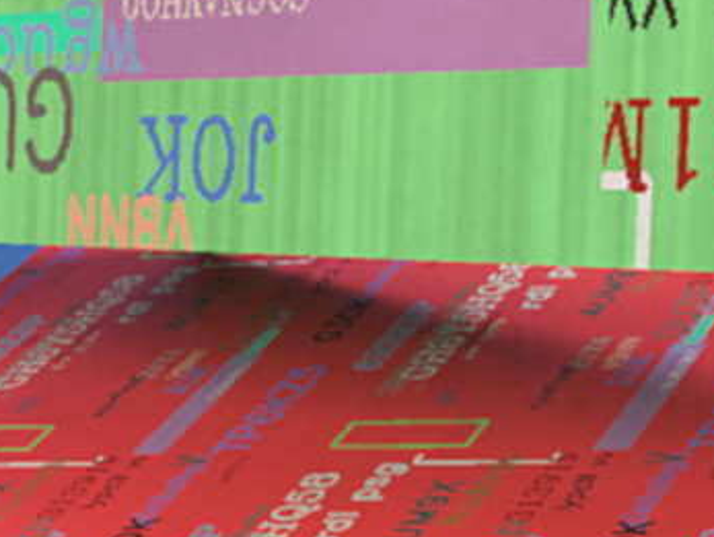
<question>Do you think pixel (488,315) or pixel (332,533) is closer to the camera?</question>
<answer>Pixel (332,533).</answer>
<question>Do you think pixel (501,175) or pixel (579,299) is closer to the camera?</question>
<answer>Pixel (501,175).</answer>
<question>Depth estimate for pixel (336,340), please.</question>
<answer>40.3 centimeters.</answer>
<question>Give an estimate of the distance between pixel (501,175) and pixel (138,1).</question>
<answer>6.8 centimeters.</answer>
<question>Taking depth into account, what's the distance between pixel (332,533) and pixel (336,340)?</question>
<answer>6.3 centimeters.</answer>
